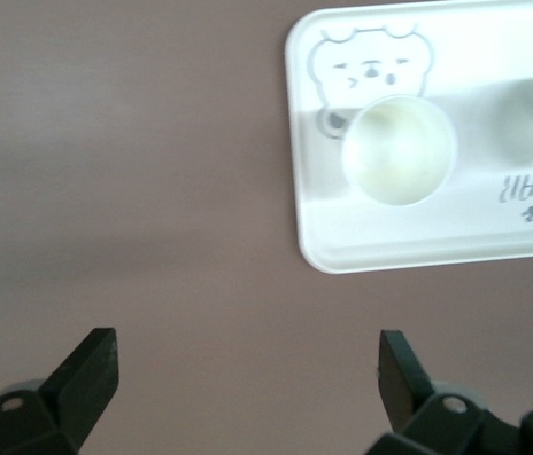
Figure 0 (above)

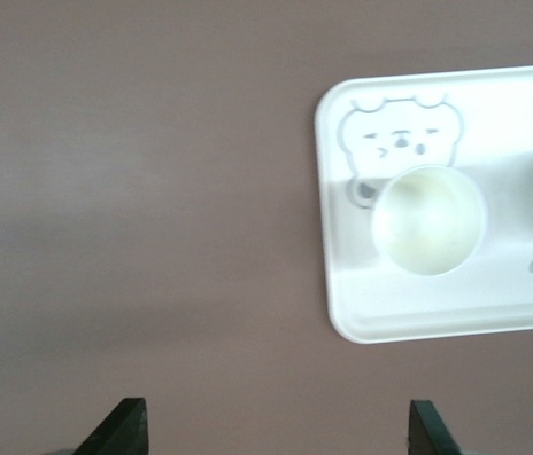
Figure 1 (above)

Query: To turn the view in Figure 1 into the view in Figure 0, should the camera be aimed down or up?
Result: down
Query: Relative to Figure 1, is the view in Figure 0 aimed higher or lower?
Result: lower
